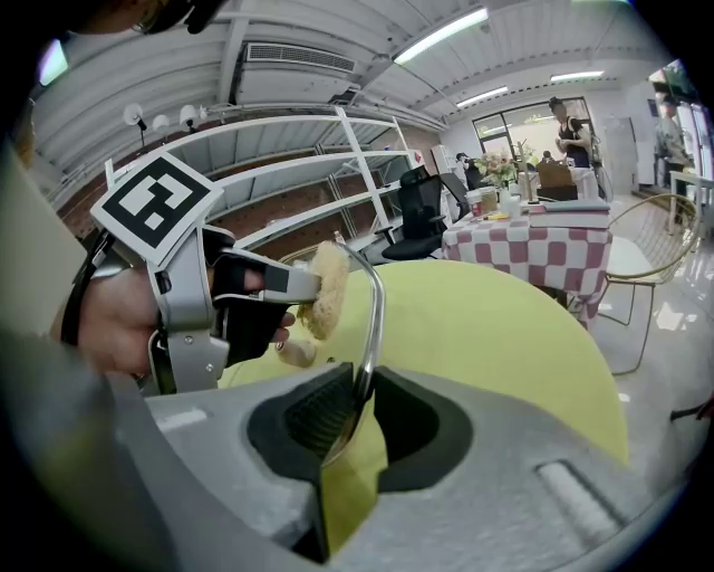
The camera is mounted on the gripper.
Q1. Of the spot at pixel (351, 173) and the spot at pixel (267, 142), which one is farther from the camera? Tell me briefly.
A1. The spot at pixel (351, 173).

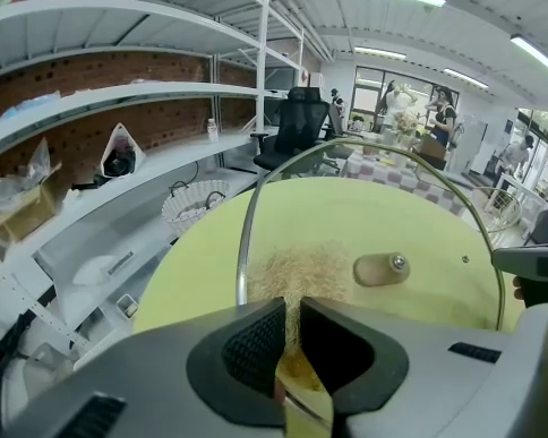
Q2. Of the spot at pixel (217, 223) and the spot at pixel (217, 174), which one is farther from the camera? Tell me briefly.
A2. The spot at pixel (217, 174).

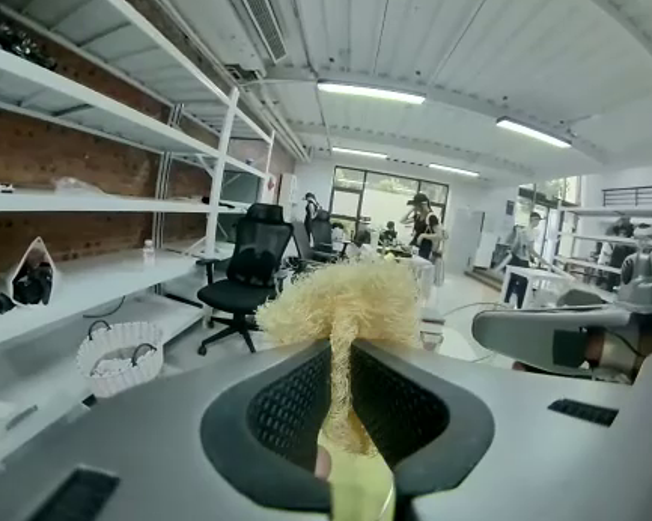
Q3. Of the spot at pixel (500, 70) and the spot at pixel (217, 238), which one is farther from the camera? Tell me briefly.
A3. The spot at pixel (217, 238).

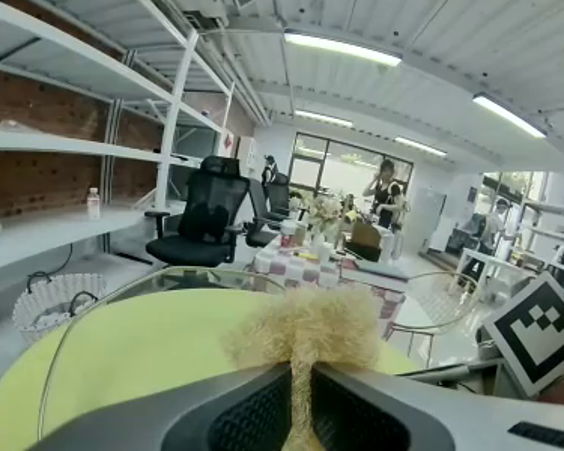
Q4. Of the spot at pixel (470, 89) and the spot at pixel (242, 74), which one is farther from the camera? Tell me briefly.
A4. The spot at pixel (242, 74).

